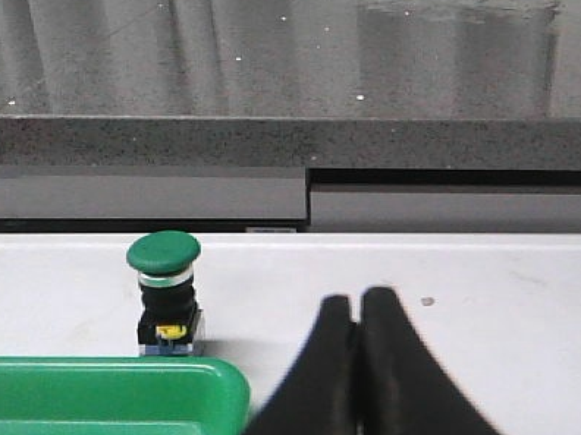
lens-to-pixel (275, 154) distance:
53 cm
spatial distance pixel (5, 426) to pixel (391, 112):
31 cm
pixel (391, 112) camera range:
52 cm
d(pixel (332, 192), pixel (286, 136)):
6 cm
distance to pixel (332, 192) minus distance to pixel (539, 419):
17 cm
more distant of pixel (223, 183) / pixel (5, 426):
pixel (223, 183)
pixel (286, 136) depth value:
52 cm
